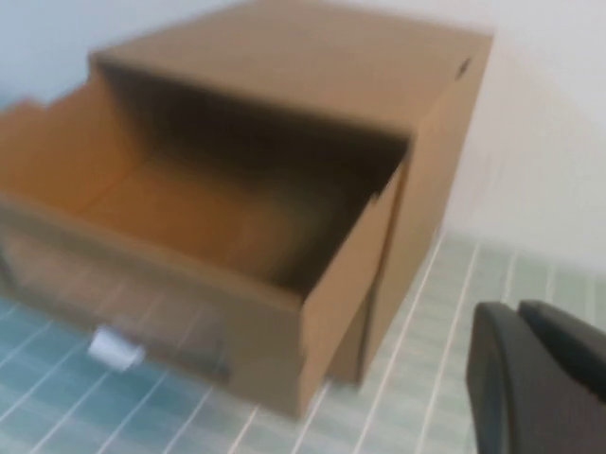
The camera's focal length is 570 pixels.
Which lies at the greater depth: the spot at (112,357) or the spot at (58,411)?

spot at (58,411)

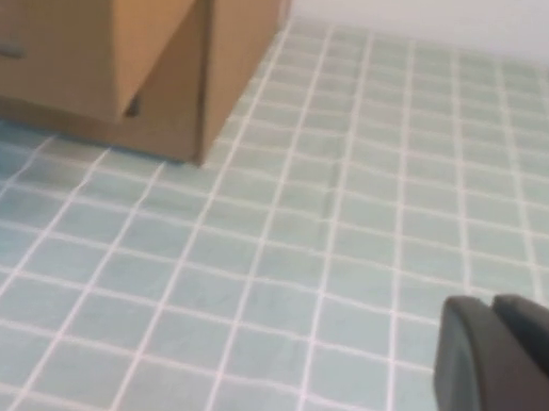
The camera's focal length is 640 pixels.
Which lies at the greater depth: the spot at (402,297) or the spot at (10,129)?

spot at (10,129)

